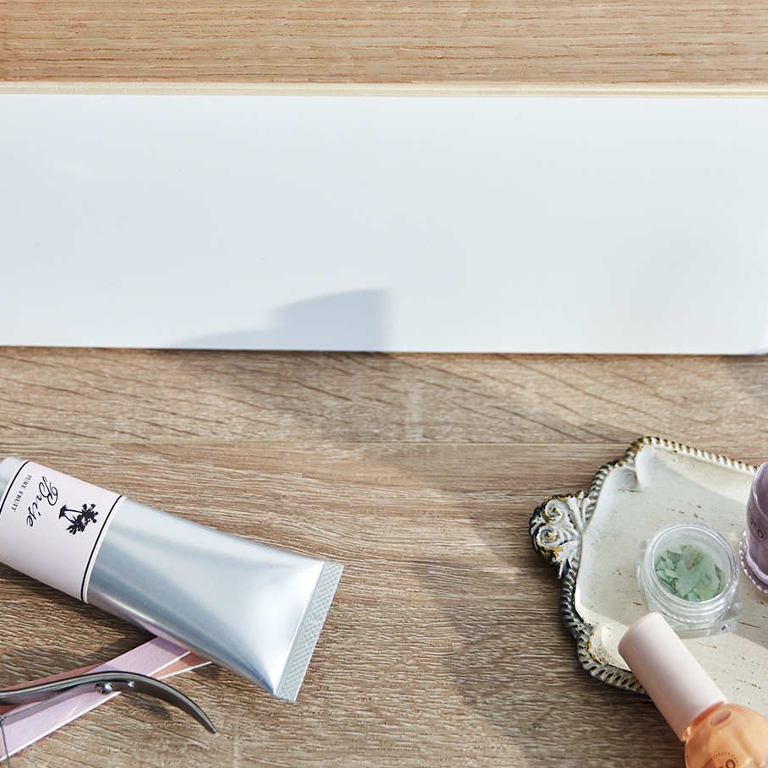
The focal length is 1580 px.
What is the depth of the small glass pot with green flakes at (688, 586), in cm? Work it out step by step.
Edge pixels: (688, 521), (688, 637)
True span ≈ 4.5 cm
Span in the image = 637 − 521 = 116 px
Depth = focal length × true span ÷ span in the image = 1580 × 4.5 ÷ 116 = 61.3 cm
